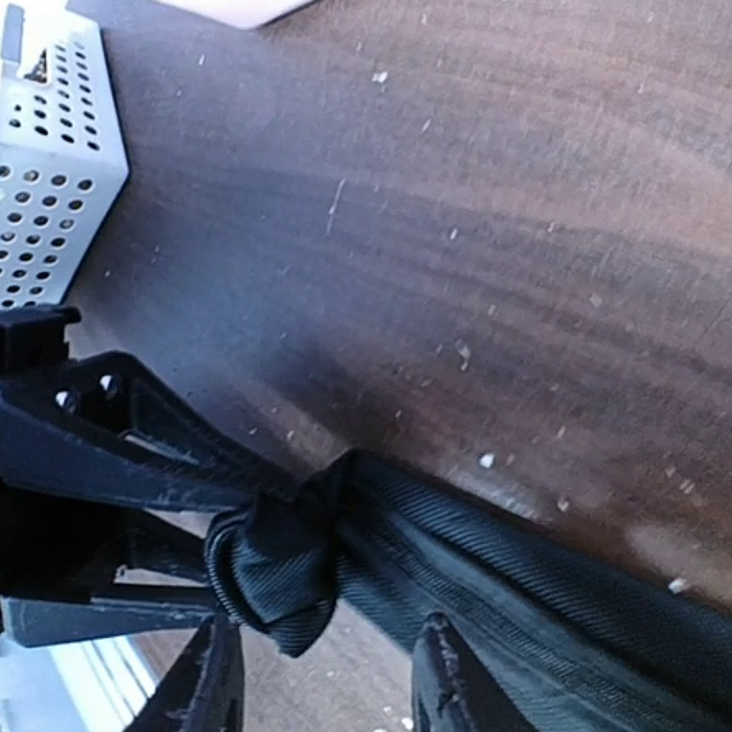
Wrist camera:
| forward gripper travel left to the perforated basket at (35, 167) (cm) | 19.7 |
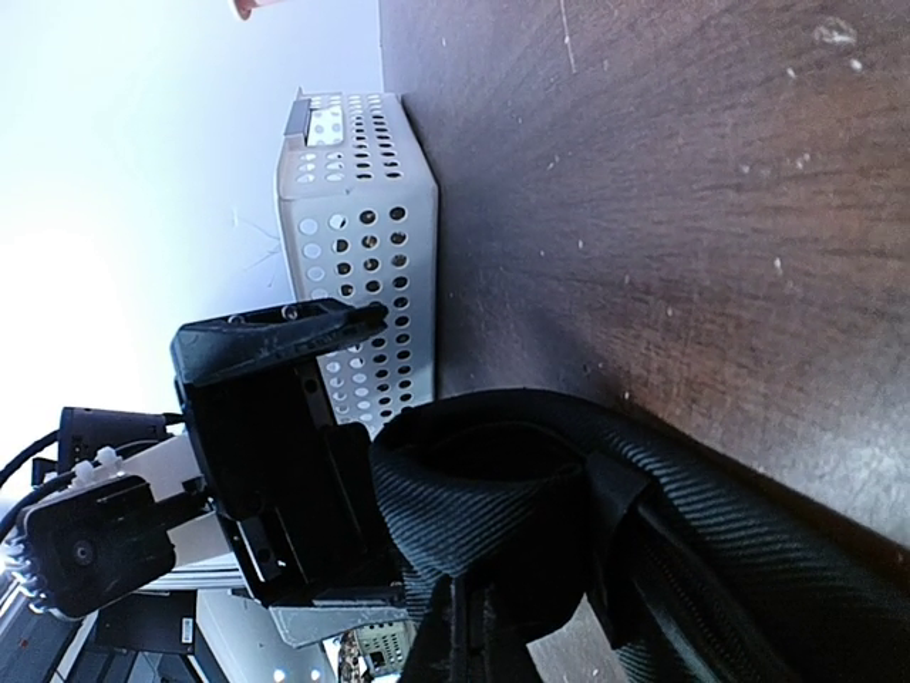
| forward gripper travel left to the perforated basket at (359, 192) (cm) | 17.5 |
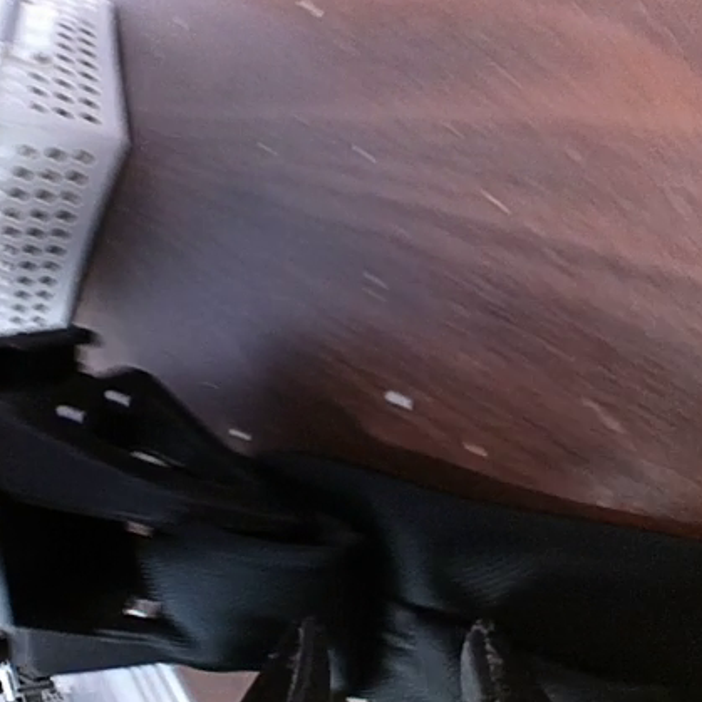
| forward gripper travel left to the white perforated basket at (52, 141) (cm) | 20.2 |
